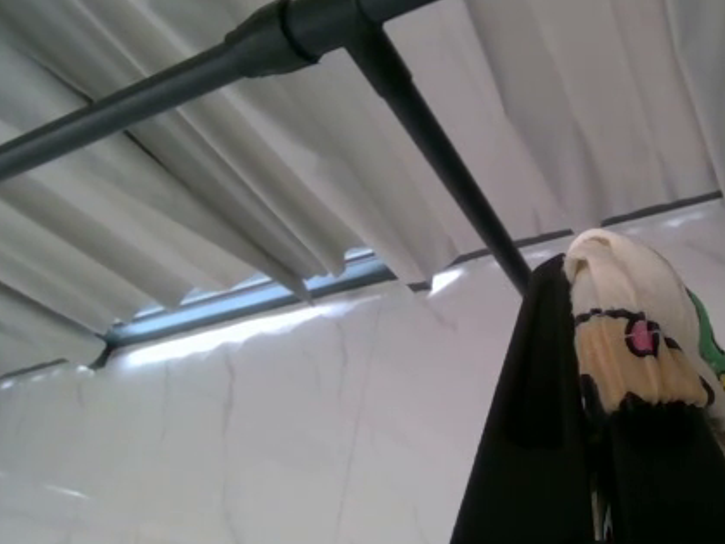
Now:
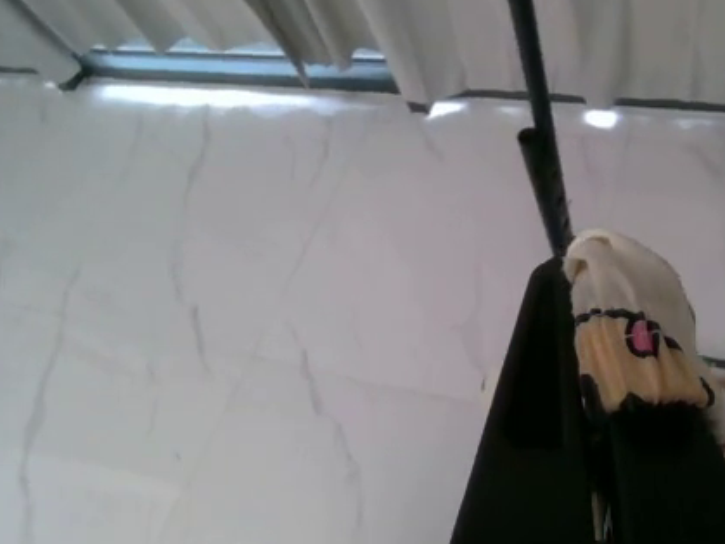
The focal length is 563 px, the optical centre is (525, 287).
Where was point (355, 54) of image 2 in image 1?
[346, 256]
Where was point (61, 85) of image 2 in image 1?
[91, 365]
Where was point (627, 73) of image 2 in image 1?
[603, 194]
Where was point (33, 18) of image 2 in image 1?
[58, 314]
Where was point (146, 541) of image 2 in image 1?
out of view
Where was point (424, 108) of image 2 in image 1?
[425, 285]
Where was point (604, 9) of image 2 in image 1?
[563, 150]
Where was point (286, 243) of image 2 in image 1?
[329, 459]
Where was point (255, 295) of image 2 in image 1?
[312, 523]
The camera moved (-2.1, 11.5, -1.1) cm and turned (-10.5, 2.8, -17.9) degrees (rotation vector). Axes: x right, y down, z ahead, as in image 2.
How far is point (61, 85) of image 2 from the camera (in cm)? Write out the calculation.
Match in image 1: (91, 365)
Lens distortion: too large to triangulate
Depth by eye: about 205.3 cm
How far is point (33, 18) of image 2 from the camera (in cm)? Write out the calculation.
Match in image 1: (58, 314)
Lens distortion: too large to triangulate
Depth by eye: about 187.9 cm
